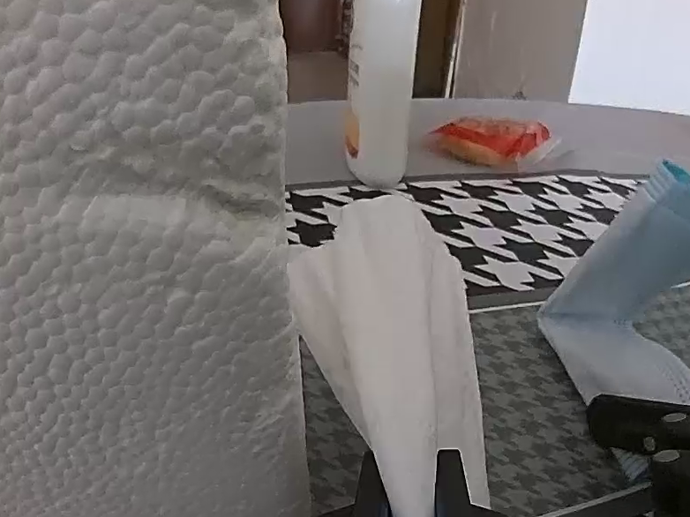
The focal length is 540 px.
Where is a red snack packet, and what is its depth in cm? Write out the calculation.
Position in the image: (471, 140)
Endpoints: (434, 139), (548, 144)
Span in the image = √((548 − 434)² + (144 − 139)²) = 114 px
Physical span ≈ 8.0 cm
Depth = focal length × physical span ÷ span in the image = 540 × 8.0 ÷ 114 = 37.9 cm
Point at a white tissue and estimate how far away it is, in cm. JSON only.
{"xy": [378, 299], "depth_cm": 13.5}
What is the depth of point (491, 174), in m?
0.353
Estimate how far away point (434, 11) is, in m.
2.390
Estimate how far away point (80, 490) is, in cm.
9.1
